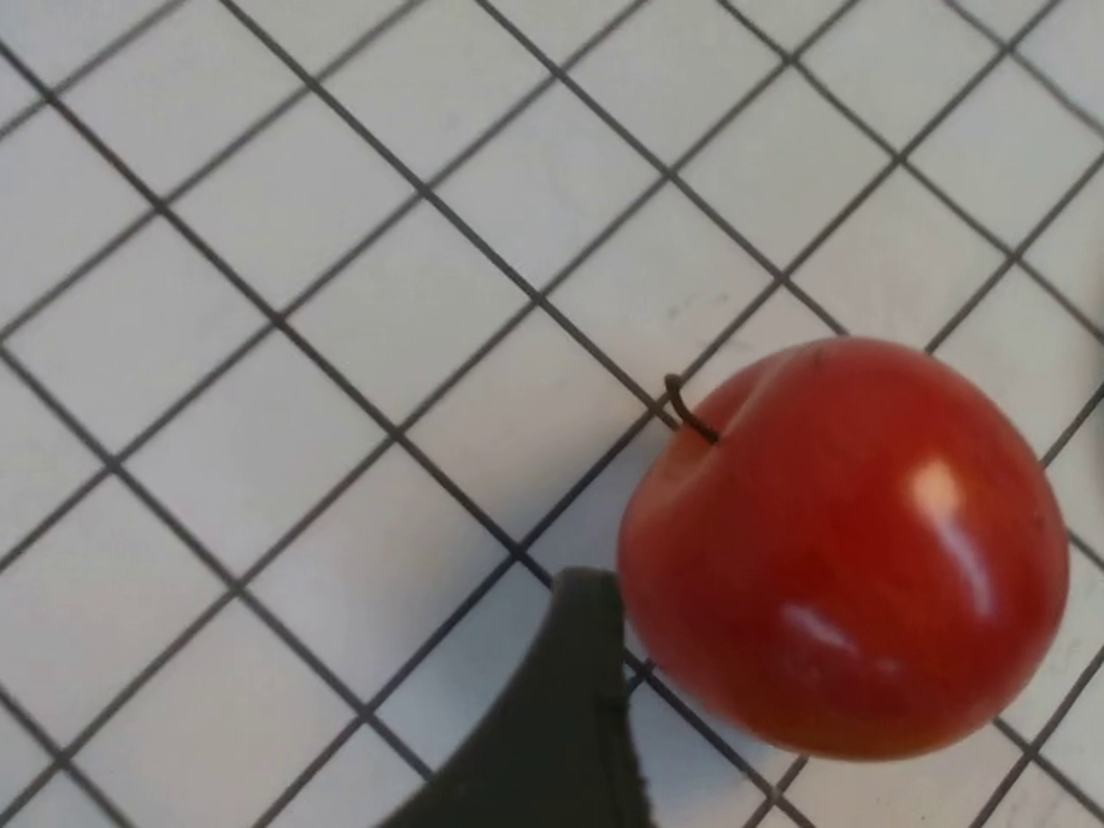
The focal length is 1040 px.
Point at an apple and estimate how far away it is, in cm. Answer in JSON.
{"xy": [846, 551], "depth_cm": 14.3}
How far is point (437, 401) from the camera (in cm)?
23.3
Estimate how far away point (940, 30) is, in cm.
26.3
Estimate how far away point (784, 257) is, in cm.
24.7
